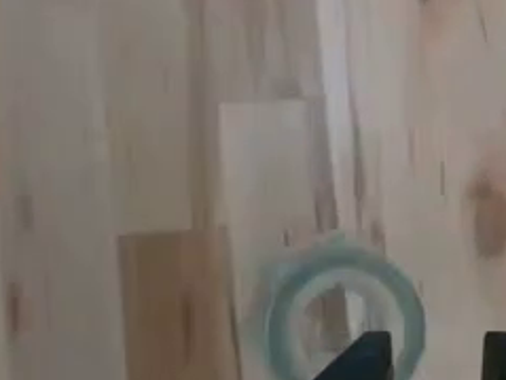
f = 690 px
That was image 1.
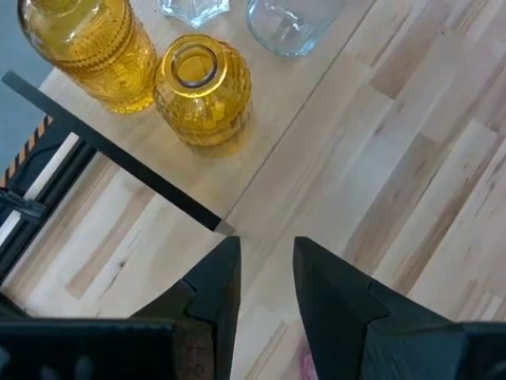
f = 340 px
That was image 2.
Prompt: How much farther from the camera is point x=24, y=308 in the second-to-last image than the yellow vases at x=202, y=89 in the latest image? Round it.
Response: 0.10 m.

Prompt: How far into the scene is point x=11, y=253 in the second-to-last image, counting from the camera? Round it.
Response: Approximately 0.29 m.

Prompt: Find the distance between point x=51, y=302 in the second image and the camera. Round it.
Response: Approximately 0.40 m.

